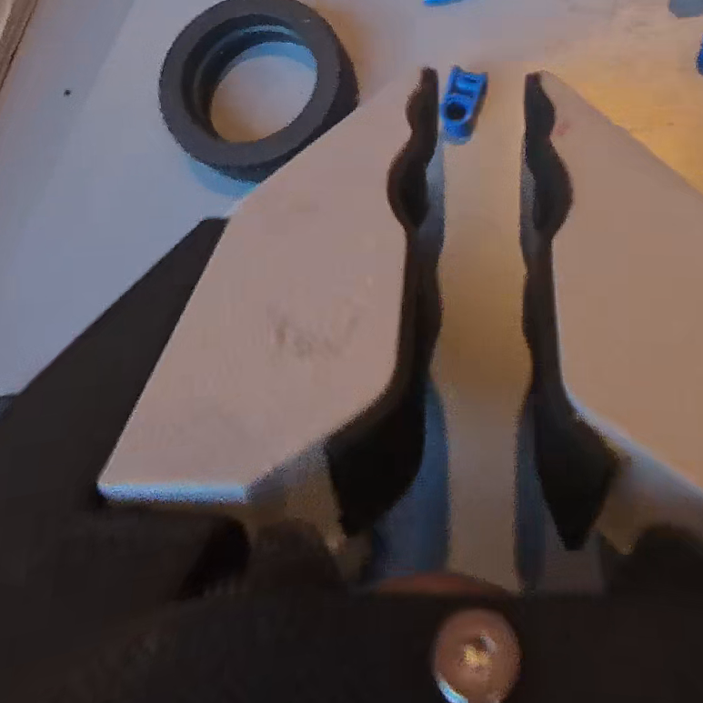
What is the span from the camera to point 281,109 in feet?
0.561

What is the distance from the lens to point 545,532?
0.153 metres

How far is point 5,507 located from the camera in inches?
2.96

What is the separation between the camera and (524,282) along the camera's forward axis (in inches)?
6.07

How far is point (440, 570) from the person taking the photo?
158mm

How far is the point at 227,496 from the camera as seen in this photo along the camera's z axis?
0.072 meters

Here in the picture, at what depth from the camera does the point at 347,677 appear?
0.058 metres

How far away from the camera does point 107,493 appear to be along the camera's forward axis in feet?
0.244
